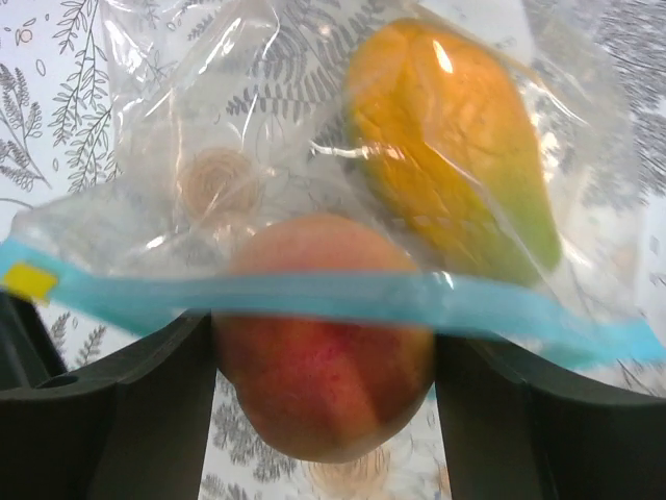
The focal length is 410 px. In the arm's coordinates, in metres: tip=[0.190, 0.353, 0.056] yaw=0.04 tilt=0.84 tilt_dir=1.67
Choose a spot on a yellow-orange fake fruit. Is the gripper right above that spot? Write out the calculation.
Yellow-orange fake fruit: at (447, 166)
Going straight down, the gripper lands at: (329, 307)
Gap right in the image ≈ 0.041 m
Gap up in the image ≈ 0.049 m
Image right, in the arm's axes = (cos(yaw), sin(yaw)) = (cos(0.04), sin(0.04)) = (0.999, 0.040)
Image up, in the arm's axes = (-sin(yaw), cos(yaw)) = (-0.040, 0.999)
Move = gap right × image right + gap up × image up = 0.041 × (0.999, 0.040) + 0.049 × (-0.040, 0.999) = (0.039, 0.051) m
New position = tip + move = (0.190, 0.353) + (0.039, 0.051) = (0.229, 0.404) m
Distance to move = √(0.039² + 0.051²) = 0.064 m
Lined up (within 0.02 m)? 0.064 ≥ 0.02, so no
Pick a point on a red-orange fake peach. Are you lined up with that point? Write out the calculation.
Red-orange fake peach: at (324, 365)
Going straight down, the gripper lands at: (329, 307)
Gap right in the image ≈ 0.003 m
Gap up in the image ≈ -0.008 m
Image right, in the arm's axes = (cos(yaw), sin(yaw)) = (cos(0.04), sin(0.04)) = (0.999, 0.040)
Image up, in the arm's axes = (-sin(yaw), cos(yaw)) = (-0.040, 0.999)
Move = gap right × image right + gap up × image up = 0.003 × (0.999, 0.040) + (-0.008) × (-0.040, 0.999) = (0.003, -0.008) m
New position = tip + move = (0.190, 0.353) + (0.003, -0.008) = (0.193, 0.345) m
Distance to move = √(0.003² + (-0.008)²) = 0.009 m
Lined up (within 0.02 m)? 0.009 < 0.02, so yes
